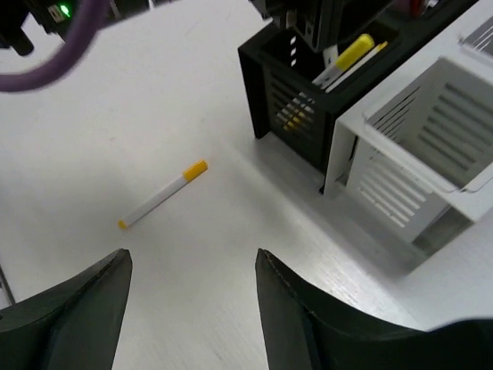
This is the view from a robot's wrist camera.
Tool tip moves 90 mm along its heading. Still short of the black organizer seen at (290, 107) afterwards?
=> Yes.
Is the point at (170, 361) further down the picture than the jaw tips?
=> Yes.
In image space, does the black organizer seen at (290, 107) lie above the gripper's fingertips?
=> Yes.
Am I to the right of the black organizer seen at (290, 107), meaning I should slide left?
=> No.
